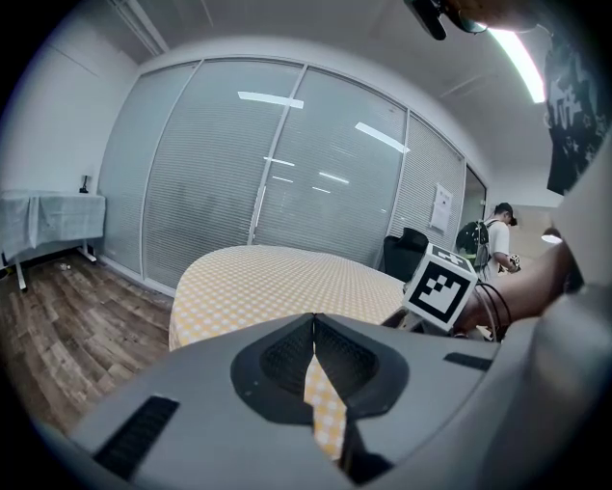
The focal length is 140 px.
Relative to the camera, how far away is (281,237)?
1.081 m

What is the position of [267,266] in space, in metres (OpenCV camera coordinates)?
(-0.141, 0.080, 0.520)

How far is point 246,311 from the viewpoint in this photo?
0.848 feet

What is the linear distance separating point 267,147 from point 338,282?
3.422 ft

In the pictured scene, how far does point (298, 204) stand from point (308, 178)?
20.7 cm

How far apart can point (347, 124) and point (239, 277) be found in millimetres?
1347

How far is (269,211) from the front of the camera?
3.396 feet

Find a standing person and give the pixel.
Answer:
[499, 243]

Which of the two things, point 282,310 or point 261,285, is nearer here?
point 282,310

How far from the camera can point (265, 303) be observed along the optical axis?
30.3cm

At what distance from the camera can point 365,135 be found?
100.8cm

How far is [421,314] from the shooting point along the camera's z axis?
4.98 inches

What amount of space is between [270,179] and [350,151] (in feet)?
2.211

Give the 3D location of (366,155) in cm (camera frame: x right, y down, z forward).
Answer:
(50.2, -74.3, 104.2)

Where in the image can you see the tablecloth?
(279, 282)

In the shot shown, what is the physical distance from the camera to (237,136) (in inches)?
35.28

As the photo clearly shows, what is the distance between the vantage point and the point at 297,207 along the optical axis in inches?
41.58

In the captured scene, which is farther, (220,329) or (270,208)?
(270,208)

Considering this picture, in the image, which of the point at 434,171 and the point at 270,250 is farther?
the point at 434,171
